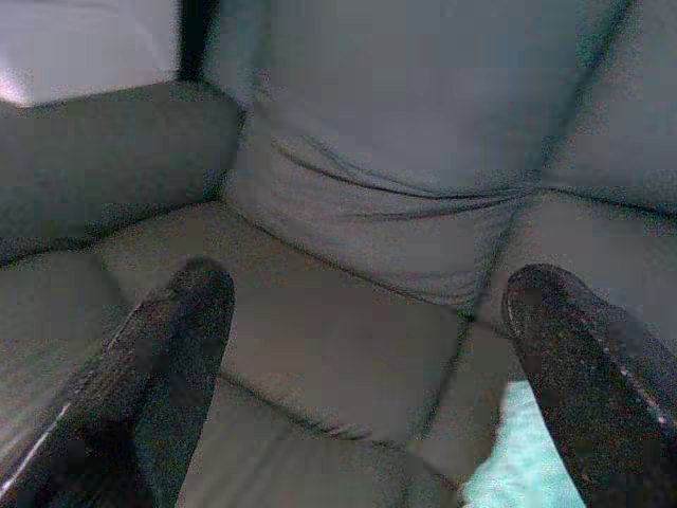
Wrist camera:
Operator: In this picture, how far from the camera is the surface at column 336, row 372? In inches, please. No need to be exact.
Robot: 21 inches
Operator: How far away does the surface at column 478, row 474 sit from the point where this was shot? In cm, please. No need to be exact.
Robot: 41 centimeters
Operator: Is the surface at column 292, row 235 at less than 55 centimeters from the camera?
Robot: no
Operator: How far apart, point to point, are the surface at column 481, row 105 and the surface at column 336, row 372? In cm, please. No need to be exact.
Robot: 42 centimeters
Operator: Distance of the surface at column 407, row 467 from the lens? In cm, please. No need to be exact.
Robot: 46 centimeters
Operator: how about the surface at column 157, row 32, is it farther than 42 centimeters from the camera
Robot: yes
